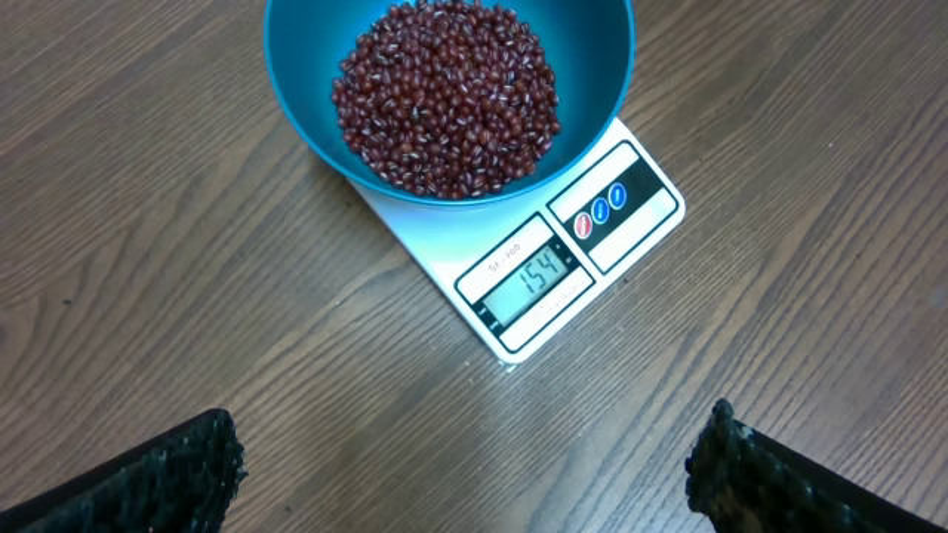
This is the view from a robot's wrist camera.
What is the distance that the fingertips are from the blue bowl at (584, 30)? 23.4 cm
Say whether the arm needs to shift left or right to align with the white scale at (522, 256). Right
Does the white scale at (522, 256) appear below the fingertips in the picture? No
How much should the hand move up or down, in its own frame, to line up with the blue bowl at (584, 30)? 7.4 cm up
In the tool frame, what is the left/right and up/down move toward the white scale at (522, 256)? 2.7 cm right and 4.7 cm down
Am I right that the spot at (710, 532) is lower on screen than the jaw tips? Yes
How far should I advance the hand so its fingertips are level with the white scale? 18.8 cm
